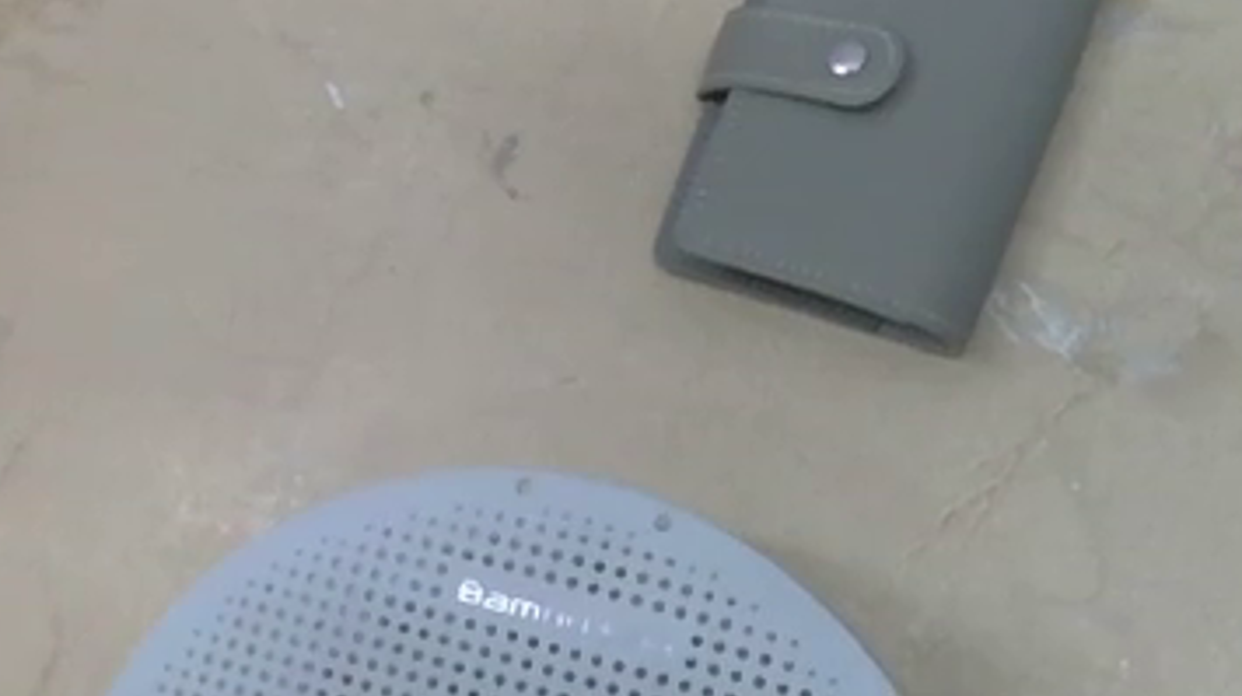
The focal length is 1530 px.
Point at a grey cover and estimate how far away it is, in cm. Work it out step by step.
Position in the image: (907, 29)
Opposite edges: (721, 35), (1044, 148)
Span in the image = sqrt((1044 - 721)^2 + (148 - 35)^2) = 342 px
Actual span ≈ 7.9 cm
Distance = focal length * actual span / span in the image = 1530 * 7.9 / 342 = 35.3 cm
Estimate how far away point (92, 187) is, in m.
0.436
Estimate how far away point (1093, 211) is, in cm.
35.4
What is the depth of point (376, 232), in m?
0.408
